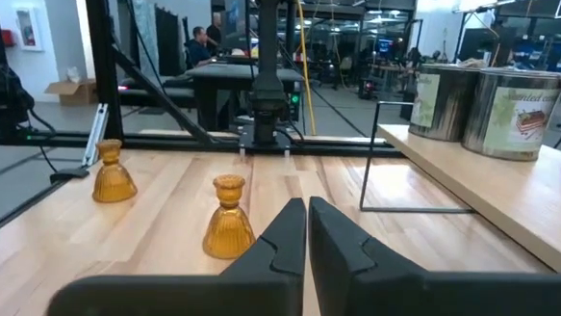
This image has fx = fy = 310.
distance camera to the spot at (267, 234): 8 cm
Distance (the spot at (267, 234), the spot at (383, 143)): 81 cm
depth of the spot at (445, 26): 523 cm
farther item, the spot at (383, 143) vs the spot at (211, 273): The spot at (383, 143)
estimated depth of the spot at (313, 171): 68 cm
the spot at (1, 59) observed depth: 67 cm
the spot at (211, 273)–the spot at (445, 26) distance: 612 cm
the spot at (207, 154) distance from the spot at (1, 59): 49 cm
